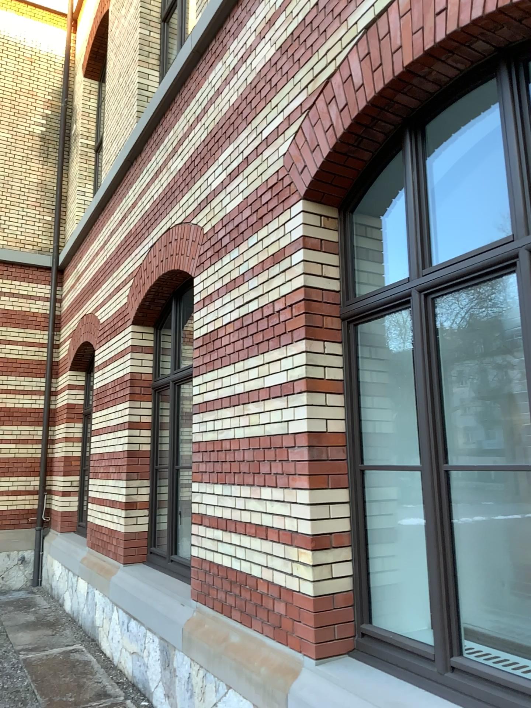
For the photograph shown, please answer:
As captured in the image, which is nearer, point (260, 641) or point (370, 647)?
point (370, 647)

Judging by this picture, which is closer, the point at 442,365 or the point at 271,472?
the point at 442,365

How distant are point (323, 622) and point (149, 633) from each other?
7.54 ft

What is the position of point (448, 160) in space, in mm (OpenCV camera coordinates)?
(1033, -1046, 3295)

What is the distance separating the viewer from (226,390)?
3812 millimetres

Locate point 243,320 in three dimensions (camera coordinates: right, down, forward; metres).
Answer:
(-0.13, -0.16, 3.69)

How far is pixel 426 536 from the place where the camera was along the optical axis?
2510 millimetres

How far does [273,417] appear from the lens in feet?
10.7

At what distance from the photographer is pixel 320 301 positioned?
3094 millimetres

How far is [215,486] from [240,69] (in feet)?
9.39

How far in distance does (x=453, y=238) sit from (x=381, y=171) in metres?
0.77

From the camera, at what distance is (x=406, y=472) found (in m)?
3.23

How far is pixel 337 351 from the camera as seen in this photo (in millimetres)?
3010

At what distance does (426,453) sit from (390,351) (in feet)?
3.29

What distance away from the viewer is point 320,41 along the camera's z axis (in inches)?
124

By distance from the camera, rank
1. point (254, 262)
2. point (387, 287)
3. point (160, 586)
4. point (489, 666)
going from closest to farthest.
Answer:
point (489, 666), point (387, 287), point (254, 262), point (160, 586)

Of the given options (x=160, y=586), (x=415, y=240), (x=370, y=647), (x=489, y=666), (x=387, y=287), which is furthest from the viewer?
(x=160, y=586)

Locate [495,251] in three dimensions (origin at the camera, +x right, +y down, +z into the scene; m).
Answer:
(0.92, -0.38, 2.32)

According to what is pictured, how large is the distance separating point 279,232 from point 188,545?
2409 millimetres

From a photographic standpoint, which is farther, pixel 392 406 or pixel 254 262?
pixel 254 262

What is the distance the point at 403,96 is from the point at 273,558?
2417 mm

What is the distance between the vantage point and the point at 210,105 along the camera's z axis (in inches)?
180

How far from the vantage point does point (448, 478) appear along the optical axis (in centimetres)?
254
